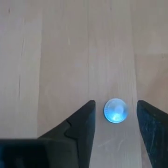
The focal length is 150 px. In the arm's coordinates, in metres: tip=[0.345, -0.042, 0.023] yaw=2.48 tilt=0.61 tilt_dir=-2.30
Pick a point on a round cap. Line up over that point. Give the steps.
Round cap: at (116, 110)
Spot straight below the gripper: (114, 111)
Gap right in the image ≈ 0.002 m
Gap up in the image ≈ 0.001 m
Image right, in the arm's axes = (cos(yaw), sin(yaw)) = (cos(2.48), sin(2.48)) = (-0.789, 0.614)
Image up, in the arm's axes = (-sin(yaw), cos(yaw)) = (-0.614, -0.789)
Move = gap right × image right + gap up × image up = 0.002 × (-0.789, 0.614) + 0.001 × (-0.614, -0.789) = (-0.002, 0.000) m
Target = tip + move = (0.345, -0.042) + (-0.002, 0.000) = (0.343, -0.042) m
Length of the move = √((-0.002)² + 0.000²) = 0.002 m
Already lined up (within 0.02 m)? 0.002 < 0.02, so yes
